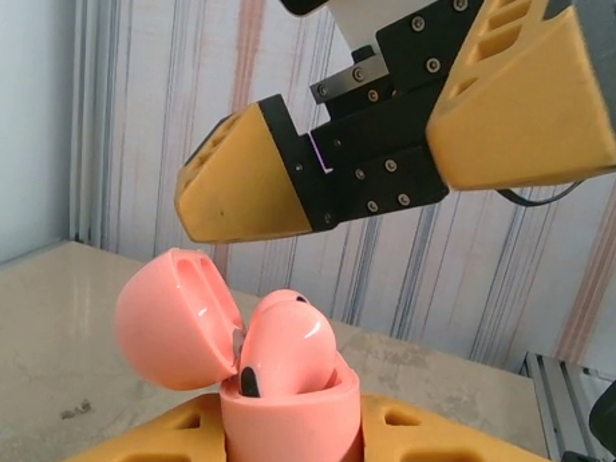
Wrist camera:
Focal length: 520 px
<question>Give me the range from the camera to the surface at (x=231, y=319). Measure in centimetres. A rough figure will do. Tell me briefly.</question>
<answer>The surface at (x=231, y=319) is at a depth of 9 centimetres.</answer>
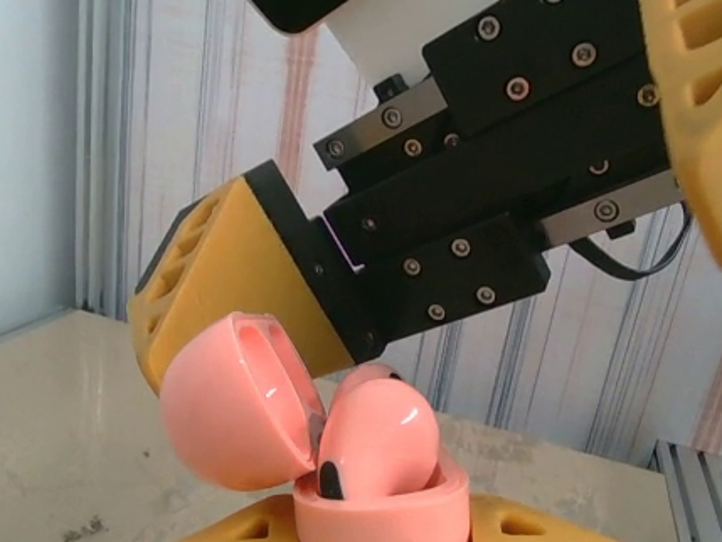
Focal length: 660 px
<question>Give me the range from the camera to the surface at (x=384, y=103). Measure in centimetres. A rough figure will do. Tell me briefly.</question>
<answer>The surface at (x=384, y=103) is at a depth of 17 centimetres.</answer>
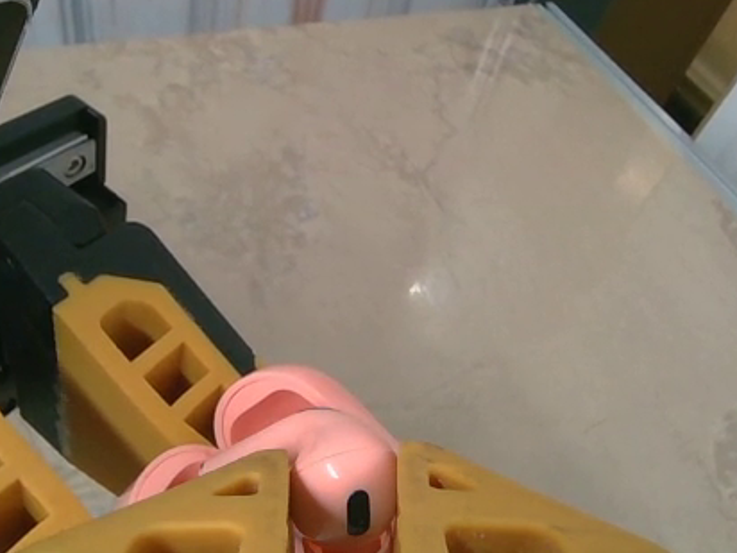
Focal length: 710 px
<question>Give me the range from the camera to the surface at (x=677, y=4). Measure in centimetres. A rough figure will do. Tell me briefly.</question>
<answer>The surface at (x=677, y=4) is at a depth of 152 centimetres.</answer>
